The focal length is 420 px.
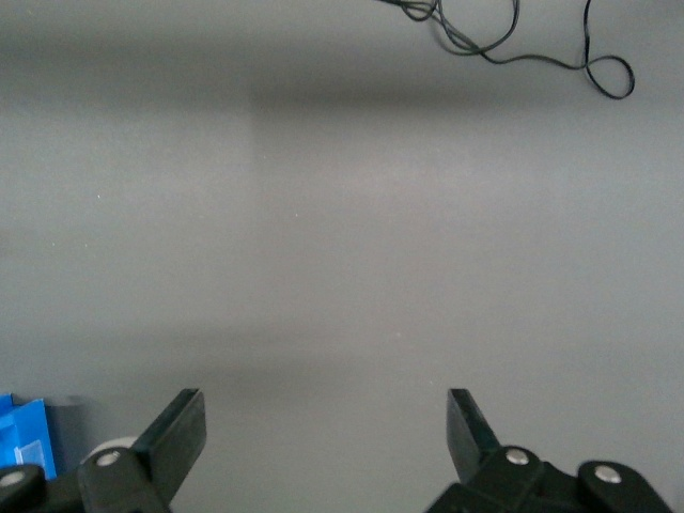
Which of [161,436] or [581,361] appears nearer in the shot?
[161,436]

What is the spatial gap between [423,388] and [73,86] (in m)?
0.64

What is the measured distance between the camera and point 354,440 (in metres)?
0.61

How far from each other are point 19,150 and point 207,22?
1.002 ft

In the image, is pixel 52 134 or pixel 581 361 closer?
pixel 52 134

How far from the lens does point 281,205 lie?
0.57 metres

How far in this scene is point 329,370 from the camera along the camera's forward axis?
596mm

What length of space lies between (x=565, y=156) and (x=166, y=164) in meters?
0.55

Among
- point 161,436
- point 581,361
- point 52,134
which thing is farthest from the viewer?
point 581,361

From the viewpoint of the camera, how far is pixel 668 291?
59.8 centimetres

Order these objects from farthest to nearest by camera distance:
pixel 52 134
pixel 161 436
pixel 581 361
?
pixel 581 361 → pixel 52 134 → pixel 161 436

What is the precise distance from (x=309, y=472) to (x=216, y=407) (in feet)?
0.56

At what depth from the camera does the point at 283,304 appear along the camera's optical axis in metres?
0.58

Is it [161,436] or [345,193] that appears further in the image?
[345,193]

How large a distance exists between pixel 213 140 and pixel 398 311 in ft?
1.14

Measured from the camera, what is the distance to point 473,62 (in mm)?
556

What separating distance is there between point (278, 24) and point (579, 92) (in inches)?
16.55

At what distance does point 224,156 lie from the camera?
56.0 centimetres

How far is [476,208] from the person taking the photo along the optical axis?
0.58 metres

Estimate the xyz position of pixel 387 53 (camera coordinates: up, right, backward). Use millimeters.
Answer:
(274, 57, -552)

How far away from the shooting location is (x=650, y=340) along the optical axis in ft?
1.99

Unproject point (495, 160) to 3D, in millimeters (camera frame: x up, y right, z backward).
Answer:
(135, 209, -571)

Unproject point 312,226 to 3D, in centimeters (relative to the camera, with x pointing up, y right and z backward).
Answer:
(4.4, -4.4, -57.3)
